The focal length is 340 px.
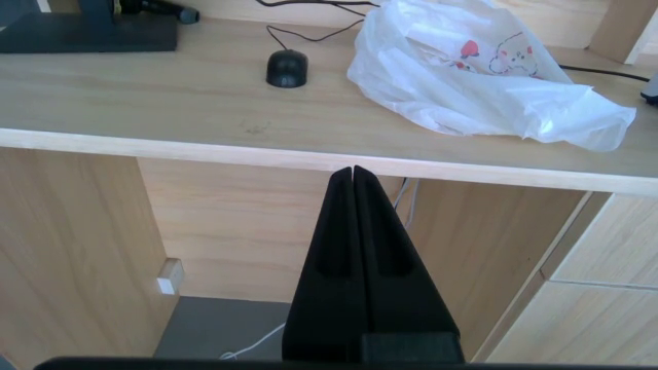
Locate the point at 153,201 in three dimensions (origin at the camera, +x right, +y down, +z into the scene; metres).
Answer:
(-0.478, 0.023, 0.950)

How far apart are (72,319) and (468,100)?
833mm

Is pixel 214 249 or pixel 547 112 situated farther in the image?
pixel 214 249

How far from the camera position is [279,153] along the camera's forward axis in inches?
11.06

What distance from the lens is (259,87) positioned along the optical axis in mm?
401

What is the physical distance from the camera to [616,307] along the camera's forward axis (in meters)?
0.404

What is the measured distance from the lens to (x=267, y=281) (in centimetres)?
116.0

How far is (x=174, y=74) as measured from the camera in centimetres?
42.0

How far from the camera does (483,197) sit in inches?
20.42

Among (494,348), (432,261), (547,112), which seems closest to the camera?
(547,112)

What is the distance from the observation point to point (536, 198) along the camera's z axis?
0.392 m

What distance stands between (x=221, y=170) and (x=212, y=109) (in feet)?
1.817

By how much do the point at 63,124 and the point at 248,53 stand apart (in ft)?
0.931

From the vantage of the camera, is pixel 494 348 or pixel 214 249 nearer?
pixel 494 348

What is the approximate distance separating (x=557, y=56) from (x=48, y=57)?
825 mm

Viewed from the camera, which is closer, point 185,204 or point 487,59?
point 487,59

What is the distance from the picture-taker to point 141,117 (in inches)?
12.61

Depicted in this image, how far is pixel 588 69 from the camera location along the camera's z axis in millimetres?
551

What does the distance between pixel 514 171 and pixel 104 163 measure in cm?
79.2

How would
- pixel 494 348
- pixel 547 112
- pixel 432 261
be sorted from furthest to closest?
pixel 432 261 → pixel 494 348 → pixel 547 112

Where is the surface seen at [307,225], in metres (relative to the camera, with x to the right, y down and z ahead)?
(-0.045, 0.093, 0.977)

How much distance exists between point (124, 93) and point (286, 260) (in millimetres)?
794

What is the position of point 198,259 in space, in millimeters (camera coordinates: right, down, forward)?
(-408, 216, 1105)
